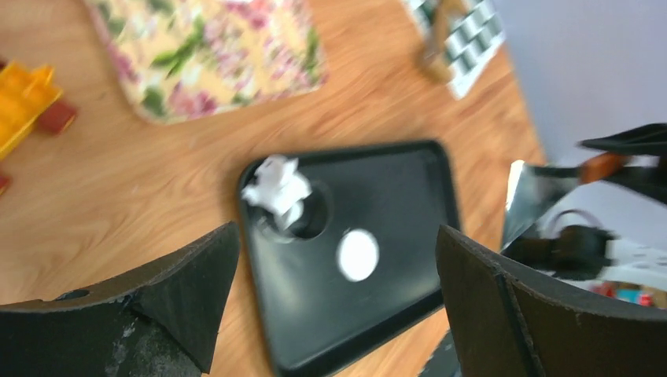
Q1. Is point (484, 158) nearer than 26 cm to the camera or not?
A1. No

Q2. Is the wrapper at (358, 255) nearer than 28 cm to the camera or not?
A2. No

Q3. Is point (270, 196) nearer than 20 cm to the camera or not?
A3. No

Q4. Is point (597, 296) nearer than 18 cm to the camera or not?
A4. Yes

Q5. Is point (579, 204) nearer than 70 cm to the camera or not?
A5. No

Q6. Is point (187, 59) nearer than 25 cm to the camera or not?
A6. No

